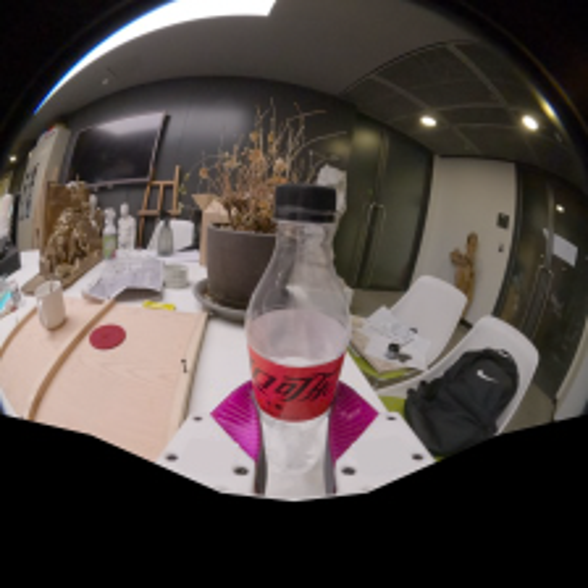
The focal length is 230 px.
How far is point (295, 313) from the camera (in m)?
0.090
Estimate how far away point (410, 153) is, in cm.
287.7
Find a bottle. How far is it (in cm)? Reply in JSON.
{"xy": [297, 318], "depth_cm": 9.0}
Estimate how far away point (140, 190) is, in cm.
192.1
